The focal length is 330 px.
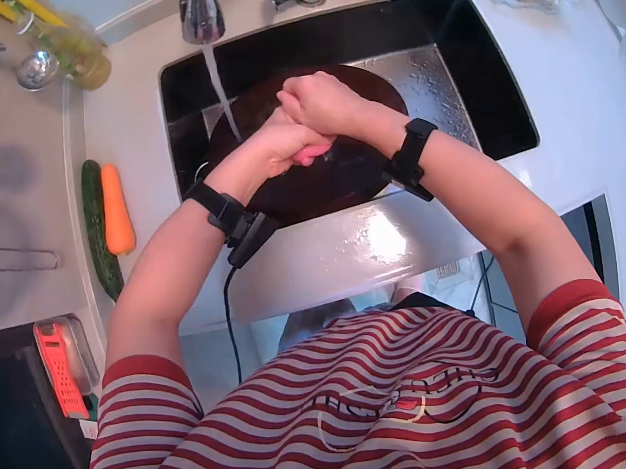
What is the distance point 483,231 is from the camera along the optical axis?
284mm

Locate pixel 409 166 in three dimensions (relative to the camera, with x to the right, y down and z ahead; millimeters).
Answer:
(97, -67, 319)

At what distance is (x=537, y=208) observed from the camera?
0.244m

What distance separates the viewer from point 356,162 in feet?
1.658

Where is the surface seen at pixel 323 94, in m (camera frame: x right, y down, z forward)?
(0.012, -0.149, 0.334)

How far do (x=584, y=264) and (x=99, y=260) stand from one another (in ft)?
2.049

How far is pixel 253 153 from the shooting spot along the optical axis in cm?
34.8

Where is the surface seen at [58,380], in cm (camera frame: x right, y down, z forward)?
(-41.6, 26.0, 39.7)

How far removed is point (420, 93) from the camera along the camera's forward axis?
28.29 inches

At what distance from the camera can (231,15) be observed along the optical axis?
1.638ft

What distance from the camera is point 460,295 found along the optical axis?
138.1cm

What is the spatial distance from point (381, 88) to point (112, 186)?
0.516 meters

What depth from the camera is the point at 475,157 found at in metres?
0.291

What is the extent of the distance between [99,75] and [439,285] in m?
1.379

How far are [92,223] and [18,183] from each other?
0.148m

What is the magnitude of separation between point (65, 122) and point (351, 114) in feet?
1.691

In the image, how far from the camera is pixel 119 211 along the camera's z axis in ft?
1.578
